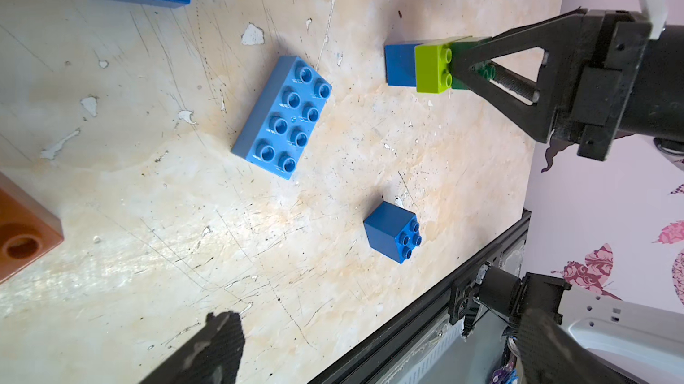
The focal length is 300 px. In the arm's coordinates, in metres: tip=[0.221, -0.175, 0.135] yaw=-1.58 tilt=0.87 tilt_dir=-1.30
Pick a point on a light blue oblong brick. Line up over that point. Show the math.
Light blue oblong brick: pixel (281, 117)
Where the gripper would land: (218, 215)
Offset right in the image ≈ 0.034 m
Offset up in the image ≈ 0.052 m
Image right, in the arm's axes = (cos(yaw), sin(yaw)) = (cos(-1.58), sin(-1.58)) = (-0.009, -1.000)
Image up, in the arm's axes = (-sin(yaw), cos(yaw)) = (1.000, -0.009)
Move = offset right × image right + offset up × image up = 0.034 × (-0.009, -1.000) + 0.052 × (1.000, -0.009) = (0.052, -0.034) m
Goal = tip + move = (0.221, -0.175) + (0.052, -0.034) = (0.273, -0.209) m
Distance to move = √(0.052² + (-0.034)²) = 0.062 m
Lined up already (within 0.02 m)? 0.062 ≥ 0.02, so no
